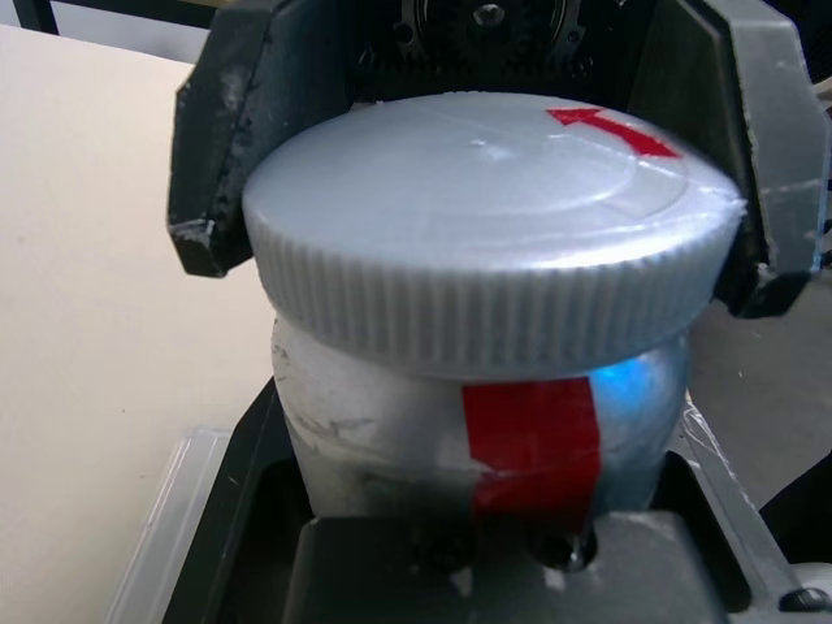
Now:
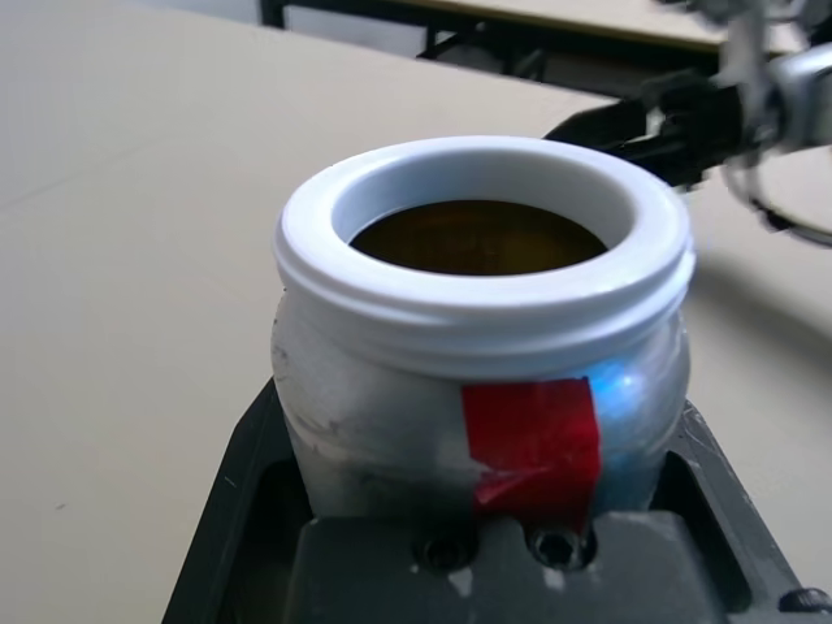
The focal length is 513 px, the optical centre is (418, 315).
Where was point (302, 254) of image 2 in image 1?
moved
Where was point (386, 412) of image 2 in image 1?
moved
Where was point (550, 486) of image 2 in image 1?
on the gripper
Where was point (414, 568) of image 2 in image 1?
on the gripper
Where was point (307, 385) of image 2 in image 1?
on the gripper
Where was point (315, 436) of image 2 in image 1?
on the gripper
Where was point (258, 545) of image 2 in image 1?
on the gripper
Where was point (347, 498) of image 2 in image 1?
on the gripper
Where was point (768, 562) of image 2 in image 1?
on the gripper
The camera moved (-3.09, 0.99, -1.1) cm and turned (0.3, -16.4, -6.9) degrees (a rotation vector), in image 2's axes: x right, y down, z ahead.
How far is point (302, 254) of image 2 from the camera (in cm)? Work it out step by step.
Same point in image 1: it moved, so can't triangulate
Depth by eye ≈ 6.4 cm
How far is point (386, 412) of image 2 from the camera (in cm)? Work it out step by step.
Same point in image 1: it moved, so can't triangulate
Depth by eye ≈ 6.2 cm
